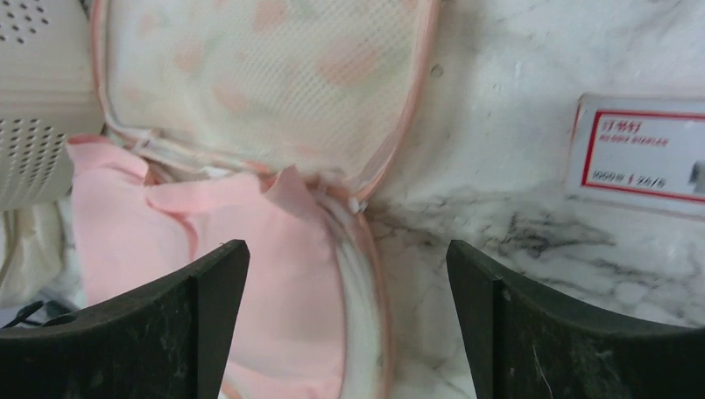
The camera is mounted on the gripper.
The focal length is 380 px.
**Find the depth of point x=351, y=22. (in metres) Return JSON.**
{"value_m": 0.166}

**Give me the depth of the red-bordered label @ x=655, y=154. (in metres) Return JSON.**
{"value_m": 0.119}

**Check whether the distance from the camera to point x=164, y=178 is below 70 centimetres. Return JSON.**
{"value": true}

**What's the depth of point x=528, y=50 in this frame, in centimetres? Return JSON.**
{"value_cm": 14.8}

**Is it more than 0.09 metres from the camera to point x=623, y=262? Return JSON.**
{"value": true}

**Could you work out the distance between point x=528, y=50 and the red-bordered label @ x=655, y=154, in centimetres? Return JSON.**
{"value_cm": 6.0}

